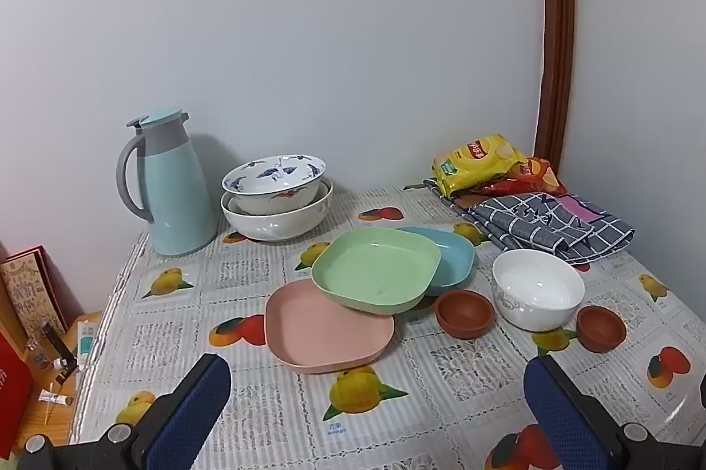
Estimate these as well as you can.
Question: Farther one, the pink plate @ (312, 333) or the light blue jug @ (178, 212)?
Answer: The light blue jug.

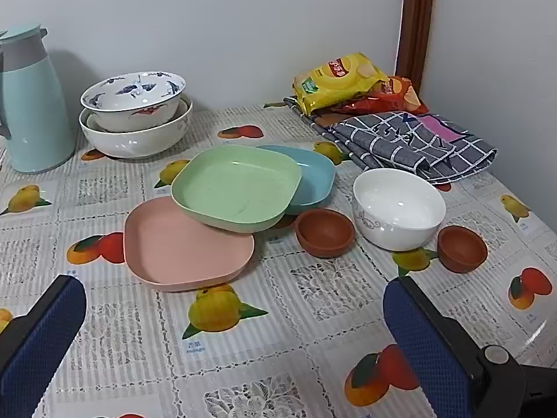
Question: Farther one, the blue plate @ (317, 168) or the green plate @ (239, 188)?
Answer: The blue plate.

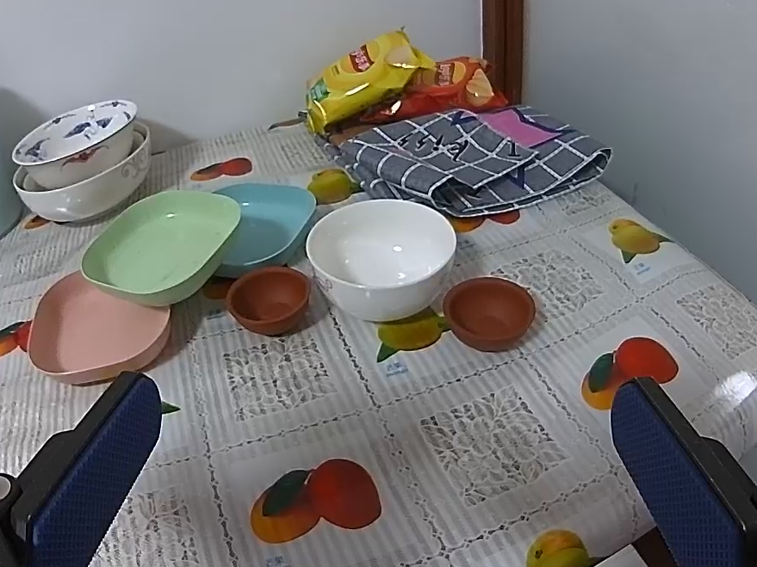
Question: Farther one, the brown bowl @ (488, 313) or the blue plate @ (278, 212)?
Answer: The blue plate.

